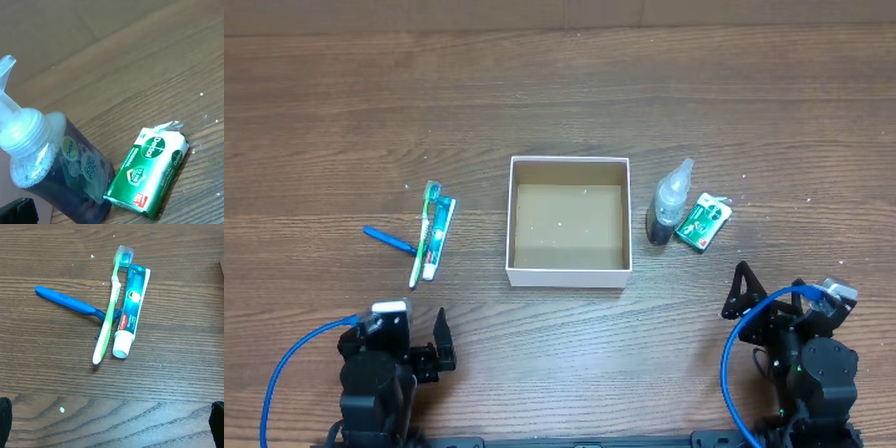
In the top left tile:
If you stretched a string from the green soap bar seen at x=147, y=171 straight to the pump soap bottle seen at x=54, y=163, how long would it be in cm?
Answer:
About 8 centimetres.
If you stretched a string from pixel x=205, y=18 straight to pixel x=120, y=180, how long would it be in cm?
Answer:
About 33 centimetres.
If you stretched a string from pixel x=36, y=138 straight to pixel x=179, y=81, how long would it be in cm?
Answer:
About 22 centimetres.
If you stretched a string from pixel x=74, y=142 straight to pixel x=57, y=168, how long would it be in cm?
Answer:
About 3 centimetres.
Can you tell how far pixel x=57, y=168 is from the camera in cm?
Answer:
About 23 centimetres.
Find the distance between the green soap bar seen at x=147, y=171 and the camera. Give it in cm.
Answer:
About 25 centimetres.
